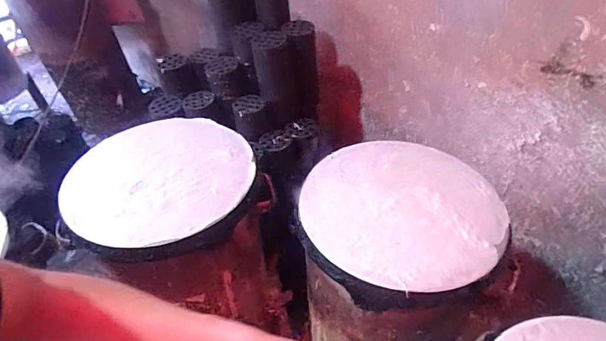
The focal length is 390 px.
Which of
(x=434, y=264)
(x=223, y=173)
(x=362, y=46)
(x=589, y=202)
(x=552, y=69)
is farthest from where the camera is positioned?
(x=362, y=46)

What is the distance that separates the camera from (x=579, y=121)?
38.35 inches

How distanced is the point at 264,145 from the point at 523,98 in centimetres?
71.8

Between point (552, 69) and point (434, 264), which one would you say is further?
point (552, 69)

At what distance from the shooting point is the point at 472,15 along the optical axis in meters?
1.012

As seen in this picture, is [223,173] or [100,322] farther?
[223,173]

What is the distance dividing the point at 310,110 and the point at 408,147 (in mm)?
378

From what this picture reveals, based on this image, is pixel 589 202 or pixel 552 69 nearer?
pixel 552 69

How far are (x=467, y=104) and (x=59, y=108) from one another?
226.3 cm

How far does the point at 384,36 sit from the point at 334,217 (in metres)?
0.716

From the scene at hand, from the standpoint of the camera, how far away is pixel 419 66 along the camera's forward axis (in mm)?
1180

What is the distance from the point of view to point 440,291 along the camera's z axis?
23.32 inches

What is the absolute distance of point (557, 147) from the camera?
103.1 centimetres

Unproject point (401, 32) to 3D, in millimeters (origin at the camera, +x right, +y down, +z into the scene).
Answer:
(295, -410, 1158)

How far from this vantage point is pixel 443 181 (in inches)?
30.49

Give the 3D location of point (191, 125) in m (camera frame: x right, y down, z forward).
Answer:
(-0.263, -0.106, 0.916)

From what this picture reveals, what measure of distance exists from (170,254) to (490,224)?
0.565 meters

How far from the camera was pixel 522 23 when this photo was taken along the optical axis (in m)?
0.948

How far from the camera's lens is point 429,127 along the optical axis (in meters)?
1.241

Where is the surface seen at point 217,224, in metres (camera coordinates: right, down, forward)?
(-0.154, 0.096, 0.698)

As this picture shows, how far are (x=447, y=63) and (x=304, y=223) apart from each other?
707mm

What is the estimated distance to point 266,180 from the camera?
91.4 centimetres

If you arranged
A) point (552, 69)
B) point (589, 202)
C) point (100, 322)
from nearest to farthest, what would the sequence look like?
1. point (100, 322)
2. point (552, 69)
3. point (589, 202)
